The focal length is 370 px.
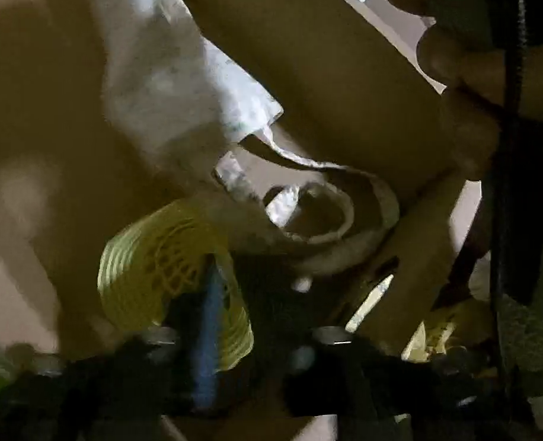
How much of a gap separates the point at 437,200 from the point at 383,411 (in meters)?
0.15

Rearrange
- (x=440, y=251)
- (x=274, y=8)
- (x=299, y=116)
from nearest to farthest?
(x=440, y=251) < (x=274, y=8) < (x=299, y=116)

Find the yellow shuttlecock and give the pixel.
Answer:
[152,264]

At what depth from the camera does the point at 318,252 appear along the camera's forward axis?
214 mm

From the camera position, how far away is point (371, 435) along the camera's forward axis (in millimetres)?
63

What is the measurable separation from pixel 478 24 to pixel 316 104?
18.0 cm

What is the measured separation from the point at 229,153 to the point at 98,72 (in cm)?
10.4

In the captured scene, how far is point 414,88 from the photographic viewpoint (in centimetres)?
19.5

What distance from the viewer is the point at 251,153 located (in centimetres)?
22.7

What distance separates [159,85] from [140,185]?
0.207 feet

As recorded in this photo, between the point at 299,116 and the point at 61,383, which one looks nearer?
the point at 61,383

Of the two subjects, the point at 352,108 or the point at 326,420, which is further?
the point at 352,108

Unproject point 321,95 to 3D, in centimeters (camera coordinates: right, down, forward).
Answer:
(3.6, -8.6, 24.1)

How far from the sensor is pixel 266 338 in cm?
19.2

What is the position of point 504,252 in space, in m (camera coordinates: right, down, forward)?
(0.073, 0.012, 0.098)

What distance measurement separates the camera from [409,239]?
0.19 meters

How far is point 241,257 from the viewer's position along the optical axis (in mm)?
201

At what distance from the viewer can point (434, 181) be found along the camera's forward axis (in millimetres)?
221
